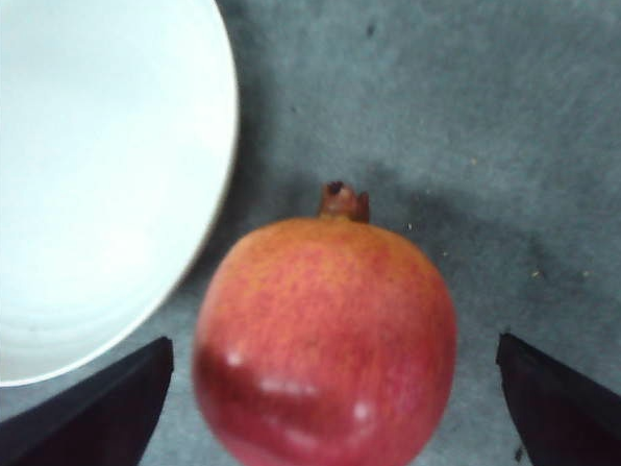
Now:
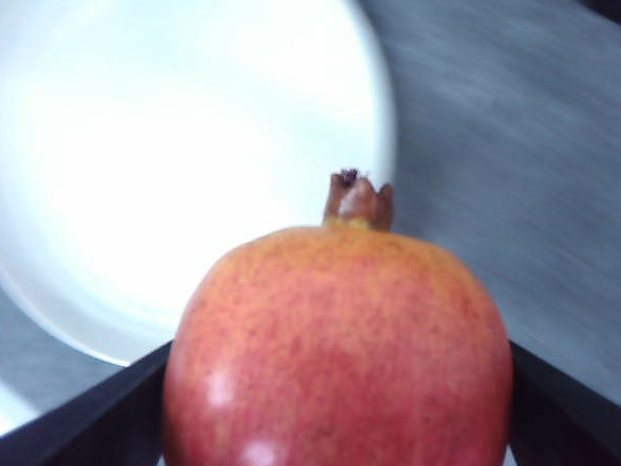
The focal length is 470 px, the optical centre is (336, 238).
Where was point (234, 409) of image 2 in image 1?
moved
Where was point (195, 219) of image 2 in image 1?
[58, 220]
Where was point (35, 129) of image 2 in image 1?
out of view
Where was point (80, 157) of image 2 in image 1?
out of view
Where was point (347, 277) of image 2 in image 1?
moved
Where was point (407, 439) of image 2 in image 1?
moved
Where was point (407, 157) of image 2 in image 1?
[257, 97]
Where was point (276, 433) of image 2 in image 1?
moved
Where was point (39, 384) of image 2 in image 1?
out of view
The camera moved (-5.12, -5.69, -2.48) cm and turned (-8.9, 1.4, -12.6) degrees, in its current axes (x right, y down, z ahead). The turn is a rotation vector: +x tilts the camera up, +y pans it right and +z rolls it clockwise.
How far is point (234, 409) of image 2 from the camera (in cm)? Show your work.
In image 1: it moved, so can't triangulate
Depth by eye ≈ 7.9 cm
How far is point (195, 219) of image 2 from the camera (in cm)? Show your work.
In image 1: (58, 220)
Lens distortion: small
Corrected for the turn = (58, 220) rotated by (8.9, -1.4, 12.6) degrees = (53, 81)
Shift in x = 53 − 195 = -142 px
Pixels from centre = 53 − 336 = -283 px
Depth = (focal length × move right − pixels from centre × move ahead) ÷ shift = (470 × (-5.12) − (-283) × (-2.48)) ÷ (-142) = (-2406.4 − 701.84) ÷ (-142) = -3108.24 ÷ (-142) = 21.9 cm
